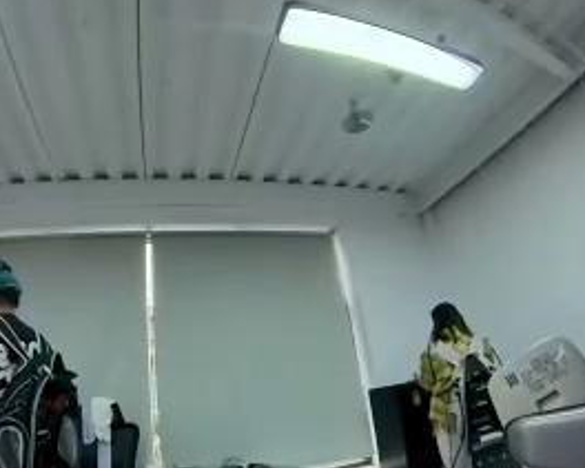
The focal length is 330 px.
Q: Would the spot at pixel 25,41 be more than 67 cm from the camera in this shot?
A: yes
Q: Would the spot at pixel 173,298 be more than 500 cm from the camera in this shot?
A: no
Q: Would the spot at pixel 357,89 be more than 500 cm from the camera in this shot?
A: no
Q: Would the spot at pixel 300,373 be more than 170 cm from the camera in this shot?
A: yes
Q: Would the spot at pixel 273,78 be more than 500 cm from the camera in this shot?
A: no
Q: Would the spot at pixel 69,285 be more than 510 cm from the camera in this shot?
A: no
